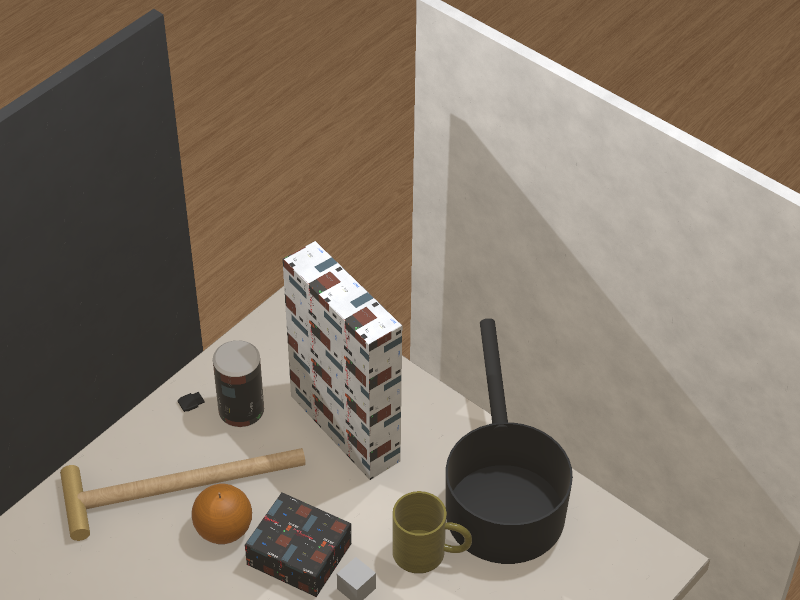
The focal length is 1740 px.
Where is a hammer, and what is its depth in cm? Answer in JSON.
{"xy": [161, 485], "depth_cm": 239.3}
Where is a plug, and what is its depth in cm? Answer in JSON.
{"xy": [190, 401], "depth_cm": 251.2}
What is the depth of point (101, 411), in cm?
290.1
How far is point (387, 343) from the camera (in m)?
2.24
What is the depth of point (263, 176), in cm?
411.8
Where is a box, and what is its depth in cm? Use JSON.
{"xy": [298, 544], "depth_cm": 229.9}
